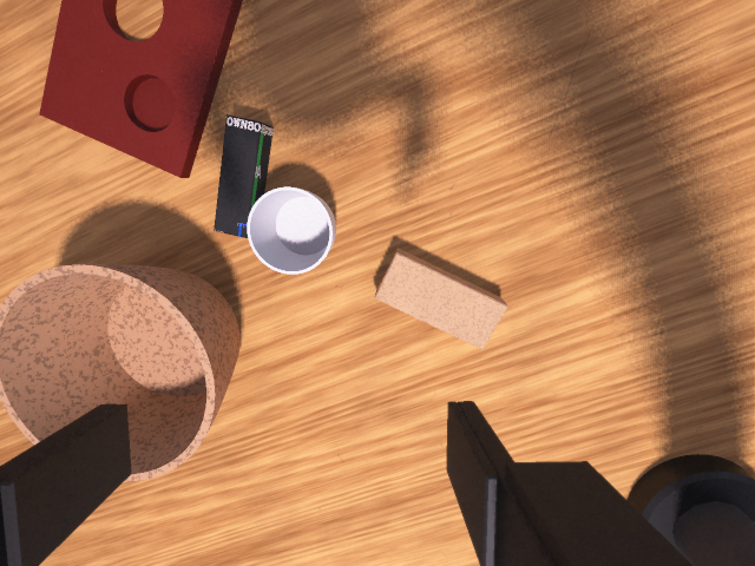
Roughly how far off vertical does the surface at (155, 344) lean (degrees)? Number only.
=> 90
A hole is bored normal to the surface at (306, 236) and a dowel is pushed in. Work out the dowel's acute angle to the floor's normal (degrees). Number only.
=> 0
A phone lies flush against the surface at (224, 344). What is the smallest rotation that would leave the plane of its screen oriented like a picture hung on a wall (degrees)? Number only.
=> 13
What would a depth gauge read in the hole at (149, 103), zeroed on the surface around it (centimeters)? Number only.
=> 0.8
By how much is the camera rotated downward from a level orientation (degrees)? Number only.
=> 76
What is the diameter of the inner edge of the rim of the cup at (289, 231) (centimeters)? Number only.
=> 4.6
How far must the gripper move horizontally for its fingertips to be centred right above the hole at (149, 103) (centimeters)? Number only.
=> 17.0
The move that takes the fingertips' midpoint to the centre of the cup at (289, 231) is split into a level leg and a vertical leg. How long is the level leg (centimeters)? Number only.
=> 5.5
